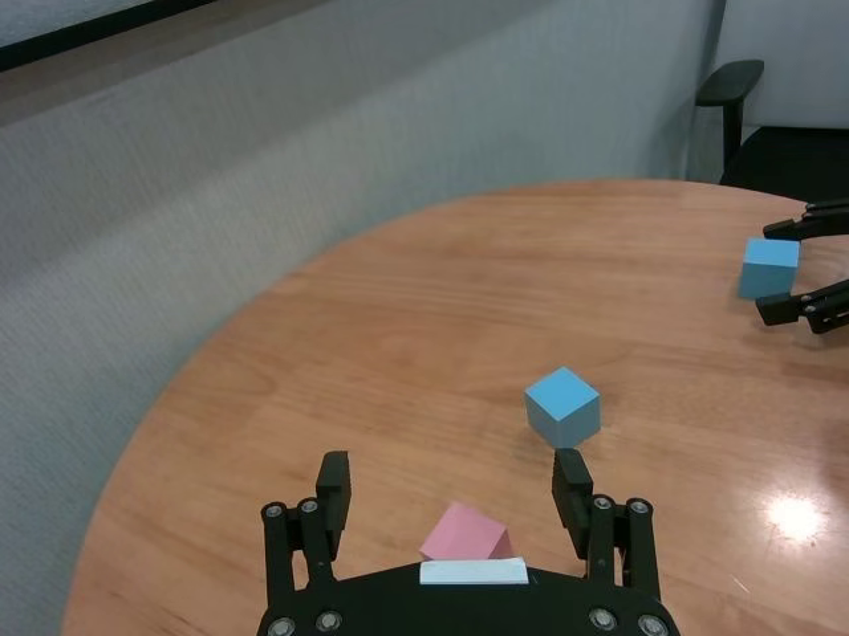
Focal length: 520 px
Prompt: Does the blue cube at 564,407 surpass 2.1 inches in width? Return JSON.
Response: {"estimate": false}

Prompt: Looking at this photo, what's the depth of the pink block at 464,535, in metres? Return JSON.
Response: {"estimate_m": 0.24}

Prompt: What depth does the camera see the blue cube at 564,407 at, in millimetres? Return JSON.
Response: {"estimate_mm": 284}

